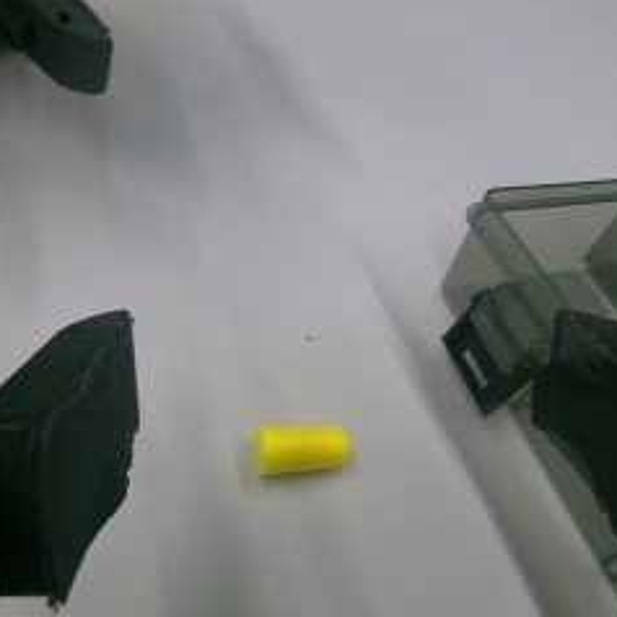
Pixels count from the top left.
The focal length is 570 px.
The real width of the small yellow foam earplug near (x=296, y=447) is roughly 11 millimetres.
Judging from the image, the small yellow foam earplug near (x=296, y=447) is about 24 millimetres long.
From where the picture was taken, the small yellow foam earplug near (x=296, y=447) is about 140 millimetres away.
